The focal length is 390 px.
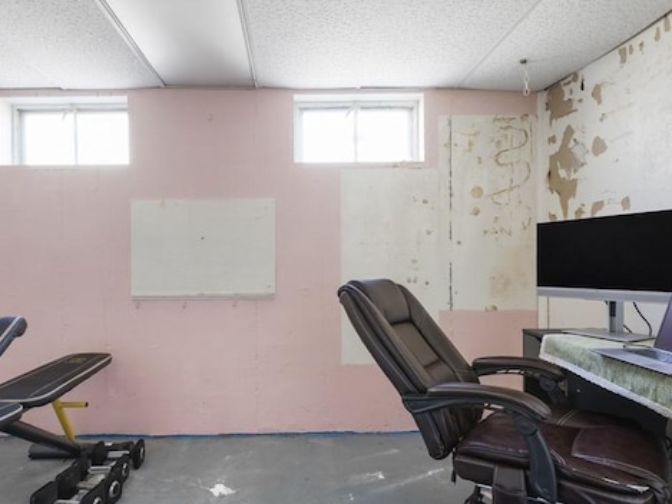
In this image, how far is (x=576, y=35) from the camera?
7.22 ft

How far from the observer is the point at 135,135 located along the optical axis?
253cm

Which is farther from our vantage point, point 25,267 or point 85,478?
point 25,267

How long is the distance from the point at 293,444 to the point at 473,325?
1.46 meters

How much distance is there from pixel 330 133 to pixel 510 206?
1.35m

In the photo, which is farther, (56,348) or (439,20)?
(56,348)

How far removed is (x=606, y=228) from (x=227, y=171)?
2143mm

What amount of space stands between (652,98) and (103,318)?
3.37 metres

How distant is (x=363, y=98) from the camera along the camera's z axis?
2791 millimetres

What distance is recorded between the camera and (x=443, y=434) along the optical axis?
1.38 m

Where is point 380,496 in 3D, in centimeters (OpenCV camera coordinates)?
(22, 124, 195)

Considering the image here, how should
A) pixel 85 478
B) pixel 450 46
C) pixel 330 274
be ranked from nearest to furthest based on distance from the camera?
pixel 85 478 → pixel 450 46 → pixel 330 274

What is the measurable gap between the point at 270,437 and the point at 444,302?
4.92 ft

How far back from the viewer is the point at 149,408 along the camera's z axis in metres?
2.45

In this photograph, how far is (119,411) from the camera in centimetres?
242

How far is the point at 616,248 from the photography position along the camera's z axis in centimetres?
194

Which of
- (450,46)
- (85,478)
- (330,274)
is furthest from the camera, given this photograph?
(330,274)

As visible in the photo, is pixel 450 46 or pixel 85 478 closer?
pixel 85 478

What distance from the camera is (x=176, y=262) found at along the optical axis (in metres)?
2.51

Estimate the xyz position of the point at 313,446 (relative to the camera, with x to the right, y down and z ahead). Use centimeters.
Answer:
(-16, 125, 244)

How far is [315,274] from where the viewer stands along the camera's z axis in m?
2.64

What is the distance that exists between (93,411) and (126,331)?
1.89ft

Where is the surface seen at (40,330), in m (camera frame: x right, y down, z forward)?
(-1.98, 0.52, 2.39)
